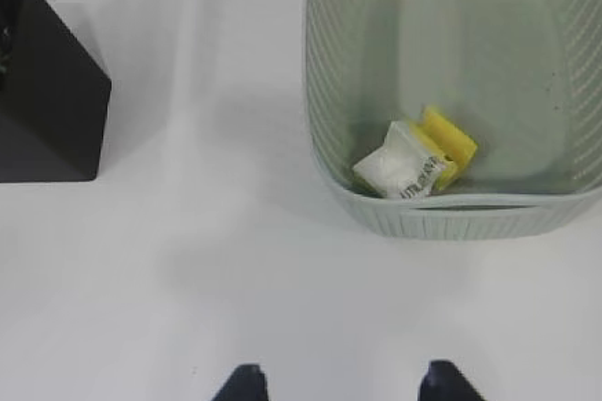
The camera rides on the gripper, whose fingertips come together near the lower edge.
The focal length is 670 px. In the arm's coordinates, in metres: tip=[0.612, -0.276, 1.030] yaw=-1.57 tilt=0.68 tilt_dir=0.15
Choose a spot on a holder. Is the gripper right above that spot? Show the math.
Holder: pixel (35, 130)
Where the gripper would land: (388, 398)
Error right in the image ≈ -0.180 m
Error up in the image ≈ 0.139 m
Image right, in the arm's axes = (cos(yaw), sin(yaw)) = (cos(-1.57), sin(-1.57)) = (0.001, -1.000)
Image up, in the arm's axes = (-sin(yaw), cos(yaw)) = (1.000, 0.001)
Move = error right · image right + error up · image up = -0.180 · (0.001, -1.000) + 0.139 · (1.000, 0.001) = (0.139, 0.180) m
Target = tip + move = (0.612, -0.276) + (0.139, 0.180) = (0.751, -0.096) m
Distance to move = √(0.139² + 0.180²) = 0.227 m
Lined up (within 0.02 m)? 0.227 ≥ 0.02, so no
